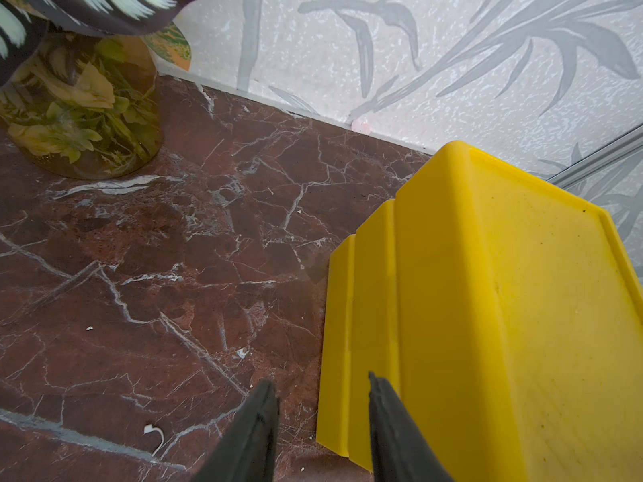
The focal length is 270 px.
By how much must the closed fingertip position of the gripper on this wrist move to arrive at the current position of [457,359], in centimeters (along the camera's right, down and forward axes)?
(7.1, 0.8, 4.6)

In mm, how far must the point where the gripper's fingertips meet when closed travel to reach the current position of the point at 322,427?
217

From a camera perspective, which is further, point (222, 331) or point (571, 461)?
point (222, 331)

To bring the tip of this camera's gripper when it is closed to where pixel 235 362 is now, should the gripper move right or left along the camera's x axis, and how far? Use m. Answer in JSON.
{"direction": "left", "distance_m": 0.092}

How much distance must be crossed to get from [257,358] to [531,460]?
0.800ft

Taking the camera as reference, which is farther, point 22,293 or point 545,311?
point 22,293

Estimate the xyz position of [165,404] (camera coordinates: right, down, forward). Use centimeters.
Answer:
(-14.5, 14.3, 25.4)

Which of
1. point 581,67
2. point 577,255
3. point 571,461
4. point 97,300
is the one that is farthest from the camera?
point 581,67

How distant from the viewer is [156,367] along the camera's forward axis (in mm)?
261

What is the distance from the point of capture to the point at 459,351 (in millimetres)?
142

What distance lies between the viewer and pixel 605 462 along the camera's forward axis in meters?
0.137

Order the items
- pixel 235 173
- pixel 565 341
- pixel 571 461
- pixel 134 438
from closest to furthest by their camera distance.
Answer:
pixel 571 461 → pixel 565 341 → pixel 134 438 → pixel 235 173

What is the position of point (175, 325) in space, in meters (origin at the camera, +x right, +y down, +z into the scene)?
(-0.151, 0.082, 0.280)

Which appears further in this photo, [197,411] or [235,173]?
[235,173]

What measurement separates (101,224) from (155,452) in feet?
0.712

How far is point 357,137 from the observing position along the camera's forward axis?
50.3 cm

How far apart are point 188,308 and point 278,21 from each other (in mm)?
378

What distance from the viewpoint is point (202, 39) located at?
39.4cm

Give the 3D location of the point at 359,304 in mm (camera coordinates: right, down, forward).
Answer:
(36, 57, 258)

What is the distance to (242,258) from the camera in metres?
0.334

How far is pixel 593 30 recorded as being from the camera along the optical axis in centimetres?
41.4

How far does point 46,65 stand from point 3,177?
0.508ft

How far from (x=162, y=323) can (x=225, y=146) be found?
0.767ft

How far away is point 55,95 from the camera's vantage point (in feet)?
0.712

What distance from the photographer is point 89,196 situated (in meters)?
0.296

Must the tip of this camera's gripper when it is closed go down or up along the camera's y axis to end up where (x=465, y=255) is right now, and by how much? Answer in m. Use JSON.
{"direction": "up", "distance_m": 0.042}

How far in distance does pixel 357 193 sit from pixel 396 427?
1.304 feet
